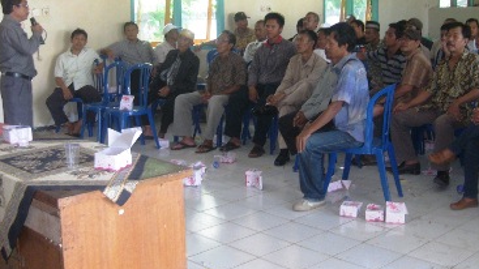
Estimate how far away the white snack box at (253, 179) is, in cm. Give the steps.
Opposite edges: (253, 169), (253, 187)
Physical size ≈ 13.1 cm
Size in pixels = 187 - 169 = 18 px
Focal length ≈ 640 px
Distance = focal length * physical size / size in pixels = 640 * 13.1 / 18 = 465.8 cm
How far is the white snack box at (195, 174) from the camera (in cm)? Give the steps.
Opposite edges: (201, 161), (190, 186)
Physical size ≈ 20.2 cm
Size in pixels = sqrt((201 - 190)^2 + (186 - 161)^2) = 27 px
Distance = focal length * physical size / size in pixels = 640 * 20.2 / 27 = 478.8 cm
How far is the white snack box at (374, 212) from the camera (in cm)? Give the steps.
Opposite edges: (364, 212), (384, 212)
Physical size ≈ 11.7 cm
Size in pixels = 384 - 364 = 20 px
Distance = focal length * physical size / size in pixels = 640 * 11.7 / 20 = 374.4 cm
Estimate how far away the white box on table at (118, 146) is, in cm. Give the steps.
Opposite edges: (94, 168), (141, 128)
Physical size ≈ 23.3 cm
Size in pixels = sqrt((141 - 94)^2 + (168 - 128)^2) = 62 px
Distance = focal length * physical size / size in pixels = 640 * 23.3 / 62 = 240.5 cm
